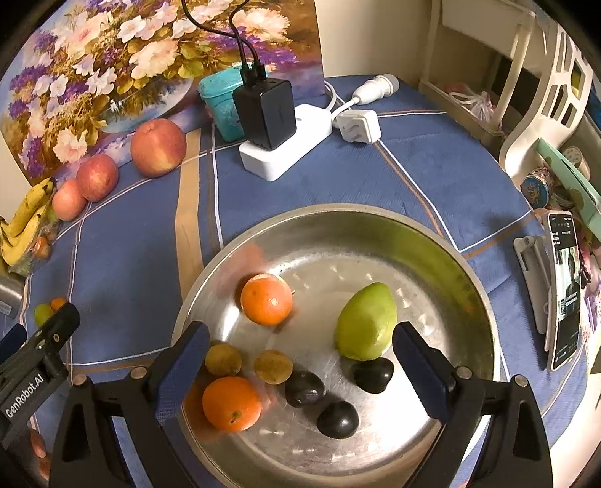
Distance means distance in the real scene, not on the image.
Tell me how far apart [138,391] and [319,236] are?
159mm

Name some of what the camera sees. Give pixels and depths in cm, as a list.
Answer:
- smooth green mango (366,322): 13.1 cm

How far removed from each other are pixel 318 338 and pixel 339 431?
71 millimetres

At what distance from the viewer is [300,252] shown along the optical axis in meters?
0.185

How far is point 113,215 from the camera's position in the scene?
24.0 centimetres

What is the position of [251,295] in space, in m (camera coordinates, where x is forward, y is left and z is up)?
(0.152, 0.033, -0.034)

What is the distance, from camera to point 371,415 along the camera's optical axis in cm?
13.0

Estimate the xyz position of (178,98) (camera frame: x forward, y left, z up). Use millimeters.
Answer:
(265, 182, 223)

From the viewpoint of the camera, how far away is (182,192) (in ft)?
0.785

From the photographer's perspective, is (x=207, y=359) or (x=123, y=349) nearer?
(x=207, y=359)

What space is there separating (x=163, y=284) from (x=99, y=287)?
10.5 cm

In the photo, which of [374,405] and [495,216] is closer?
[374,405]

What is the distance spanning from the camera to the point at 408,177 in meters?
0.230

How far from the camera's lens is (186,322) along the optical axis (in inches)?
5.60

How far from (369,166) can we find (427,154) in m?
0.090

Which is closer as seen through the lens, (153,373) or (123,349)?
(153,373)

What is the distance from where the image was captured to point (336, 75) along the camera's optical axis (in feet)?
1.235

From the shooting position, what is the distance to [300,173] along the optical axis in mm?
242
